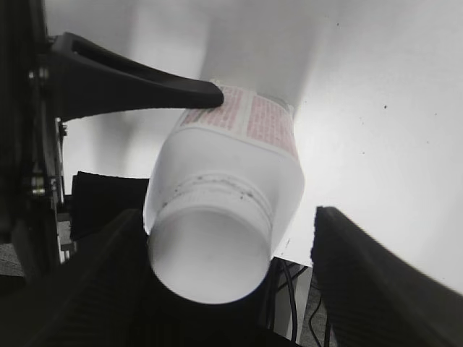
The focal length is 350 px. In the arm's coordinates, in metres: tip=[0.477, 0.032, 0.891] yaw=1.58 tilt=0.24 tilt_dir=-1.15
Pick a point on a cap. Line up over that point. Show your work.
Cap: pixel (210, 261)
Spot straight below the gripper: (229, 234)
Gap right in the picture ≈ -0.003 m
Gap up in the picture ≈ 0.000 m
Picture right, in the arm's axes = (cos(yaw), sin(yaw)) = (cos(1.58), sin(1.58)) = (-0.009, 1.000)
Picture up, in the arm's axes = (-sin(yaw), cos(yaw)) = (-1.000, -0.009)
Move = gap right * picture right + gap up * picture up = -0.003 * (-0.009, 1.000) + 0.000 * (-1.000, -0.009) = (0.000, -0.003) m
Goal = tip + move = (0.477, 0.032) + (0.000, -0.003) = (0.477, 0.029) m
Distance to move = sqrt(0.000^2 + (-0.003)^2) = 0.003 m
Already lined up (within 0.02 m)? 0.003 < 0.02, so yes
